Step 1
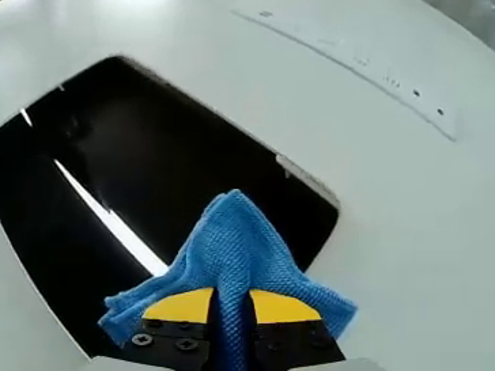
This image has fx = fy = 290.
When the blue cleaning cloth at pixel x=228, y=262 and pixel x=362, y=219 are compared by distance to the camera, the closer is the blue cleaning cloth at pixel x=228, y=262.
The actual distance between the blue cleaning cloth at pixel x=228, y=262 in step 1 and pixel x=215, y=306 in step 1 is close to 20 millimetres.
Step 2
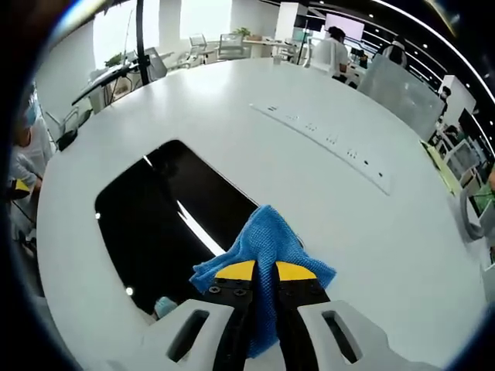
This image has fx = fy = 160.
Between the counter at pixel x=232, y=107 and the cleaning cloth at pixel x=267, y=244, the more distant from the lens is the counter.
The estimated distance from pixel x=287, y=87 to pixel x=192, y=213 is 429 millimetres.
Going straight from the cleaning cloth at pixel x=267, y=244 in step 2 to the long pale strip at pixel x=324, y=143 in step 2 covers 207 millimetres.
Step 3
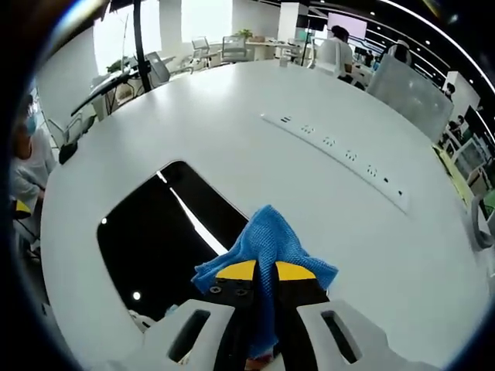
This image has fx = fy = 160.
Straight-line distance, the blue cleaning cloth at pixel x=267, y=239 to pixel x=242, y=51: 3702 millimetres.
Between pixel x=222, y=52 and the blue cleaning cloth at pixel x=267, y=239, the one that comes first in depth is the blue cleaning cloth at pixel x=267, y=239.
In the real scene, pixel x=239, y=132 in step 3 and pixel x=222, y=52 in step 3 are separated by 3506 millimetres, point to point.
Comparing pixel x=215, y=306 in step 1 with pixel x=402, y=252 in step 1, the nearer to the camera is pixel x=215, y=306 in step 1.
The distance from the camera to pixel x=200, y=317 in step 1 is 89 millimetres.
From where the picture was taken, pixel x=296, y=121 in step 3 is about 275 millimetres away.
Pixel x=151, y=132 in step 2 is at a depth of 234 millimetres.
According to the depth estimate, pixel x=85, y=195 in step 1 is 156 millimetres from the camera.
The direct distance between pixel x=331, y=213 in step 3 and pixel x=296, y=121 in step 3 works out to 185 millimetres.
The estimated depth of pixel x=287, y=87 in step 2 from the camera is 399 millimetres.
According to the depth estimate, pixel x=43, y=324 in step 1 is 116 millimetres from the camera.
